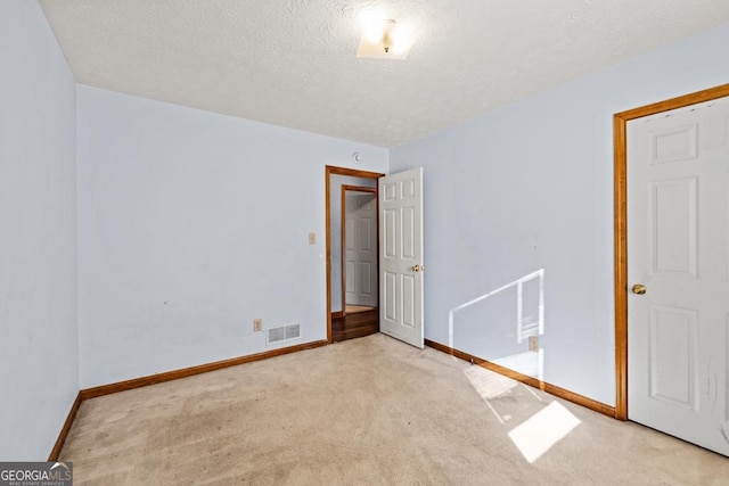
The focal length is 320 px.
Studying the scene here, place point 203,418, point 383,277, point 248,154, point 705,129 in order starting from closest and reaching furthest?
point 705,129, point 203,418, point 248,154, point 383,277

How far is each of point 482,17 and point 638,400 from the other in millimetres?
2508

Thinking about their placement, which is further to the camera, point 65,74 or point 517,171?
point 517,171

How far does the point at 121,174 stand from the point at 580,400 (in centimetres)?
389

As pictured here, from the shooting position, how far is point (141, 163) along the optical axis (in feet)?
8.73

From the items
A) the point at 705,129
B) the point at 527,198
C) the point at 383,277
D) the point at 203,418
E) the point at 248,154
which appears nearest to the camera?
the point at 705,129

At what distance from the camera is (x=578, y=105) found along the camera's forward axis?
236 centimetres

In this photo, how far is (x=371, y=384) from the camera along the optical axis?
2689 mm

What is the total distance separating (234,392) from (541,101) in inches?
133

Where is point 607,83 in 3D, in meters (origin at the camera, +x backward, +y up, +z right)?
(-2.20, 1.09, 1.66)

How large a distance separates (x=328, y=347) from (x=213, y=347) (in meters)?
1.18

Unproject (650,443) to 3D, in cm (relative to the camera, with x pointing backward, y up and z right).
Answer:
(-189, -118, 168)

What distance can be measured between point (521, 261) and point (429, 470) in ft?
5.78

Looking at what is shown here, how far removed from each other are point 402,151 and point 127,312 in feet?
10.7

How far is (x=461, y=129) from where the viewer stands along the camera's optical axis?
325cm

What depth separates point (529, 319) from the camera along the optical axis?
2.66 meters

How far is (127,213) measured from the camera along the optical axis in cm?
260

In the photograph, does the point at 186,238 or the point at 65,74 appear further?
the point at 186,238

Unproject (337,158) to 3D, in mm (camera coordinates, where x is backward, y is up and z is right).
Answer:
(-3785, 989, -314)

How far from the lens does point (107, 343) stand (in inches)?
99.5

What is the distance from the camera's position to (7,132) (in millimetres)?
1254

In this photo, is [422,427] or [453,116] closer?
[422,427]

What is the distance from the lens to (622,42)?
74.9 inches
